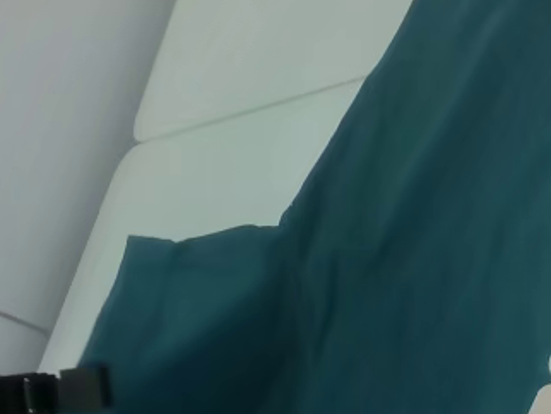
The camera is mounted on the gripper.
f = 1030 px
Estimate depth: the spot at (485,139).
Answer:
19.3 inches
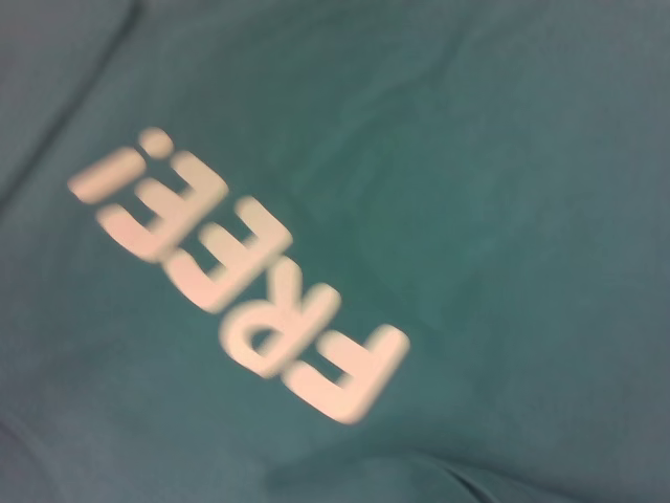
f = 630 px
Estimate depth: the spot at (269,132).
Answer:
12.3 inches
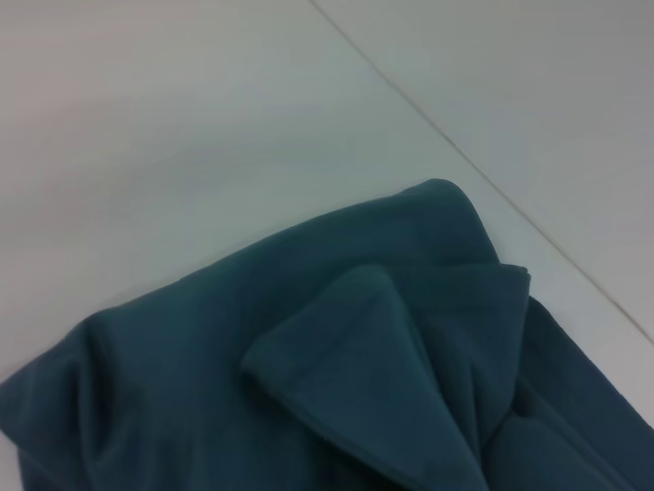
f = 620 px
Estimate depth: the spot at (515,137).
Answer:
16.3 inches
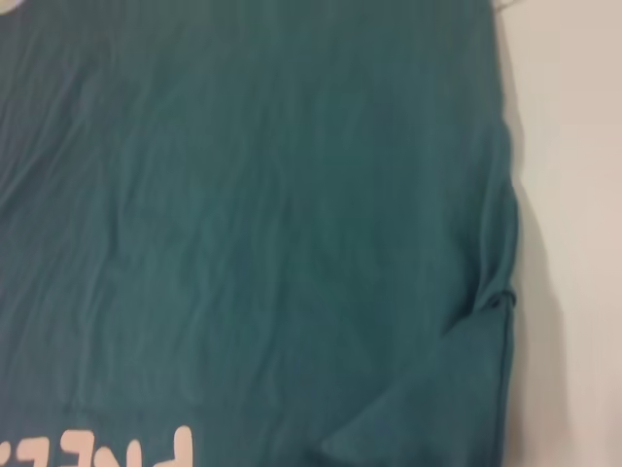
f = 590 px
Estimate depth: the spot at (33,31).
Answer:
23.6 inches
